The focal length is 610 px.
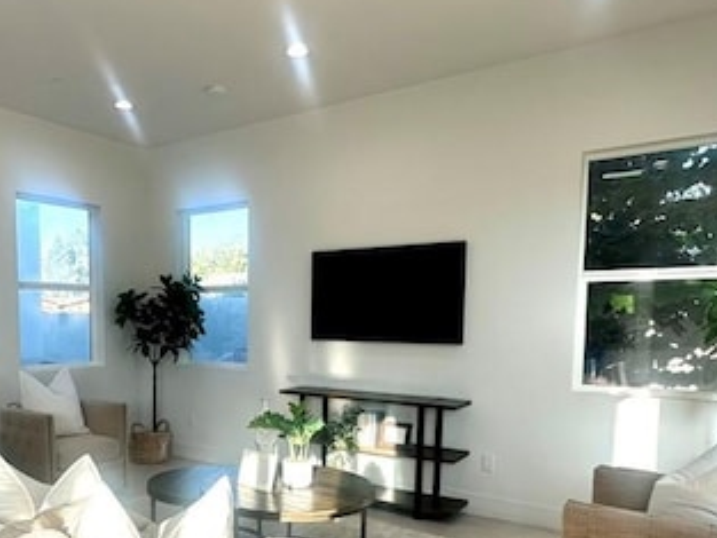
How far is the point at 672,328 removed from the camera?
3943 mm

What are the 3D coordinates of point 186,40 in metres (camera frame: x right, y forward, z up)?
(-1.05, 3.74, 1.32)

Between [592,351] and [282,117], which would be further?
[282,117]

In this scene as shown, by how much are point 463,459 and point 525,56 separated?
2.63 m

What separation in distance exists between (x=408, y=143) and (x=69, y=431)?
329 cm

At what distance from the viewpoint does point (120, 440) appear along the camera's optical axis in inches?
167

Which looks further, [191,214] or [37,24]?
[191,214]

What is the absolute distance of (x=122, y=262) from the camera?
5611 millimetres

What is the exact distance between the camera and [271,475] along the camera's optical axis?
290 cm

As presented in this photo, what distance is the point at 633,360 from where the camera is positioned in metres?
4.01

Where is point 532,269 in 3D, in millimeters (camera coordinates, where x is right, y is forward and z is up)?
(1079, 4256, -46)

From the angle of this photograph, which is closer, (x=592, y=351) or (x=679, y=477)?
(x=679, y=477)

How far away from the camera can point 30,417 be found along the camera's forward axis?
12.2ft

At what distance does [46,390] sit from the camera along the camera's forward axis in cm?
427

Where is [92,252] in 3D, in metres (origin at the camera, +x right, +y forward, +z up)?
(-2.51, 5.46, 0.14)

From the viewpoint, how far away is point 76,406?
4.33 meters

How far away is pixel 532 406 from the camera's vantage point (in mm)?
4159

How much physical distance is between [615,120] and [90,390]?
4526 mm

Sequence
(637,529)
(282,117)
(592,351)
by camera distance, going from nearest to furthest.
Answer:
(637,529) < (592,351) < (282,117)

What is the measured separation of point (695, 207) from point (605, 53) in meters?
1.05

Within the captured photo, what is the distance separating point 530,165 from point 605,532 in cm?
267

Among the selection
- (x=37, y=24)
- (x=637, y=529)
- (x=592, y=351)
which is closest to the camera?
(x=637, y=529)

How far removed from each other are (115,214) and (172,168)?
0.70 meters
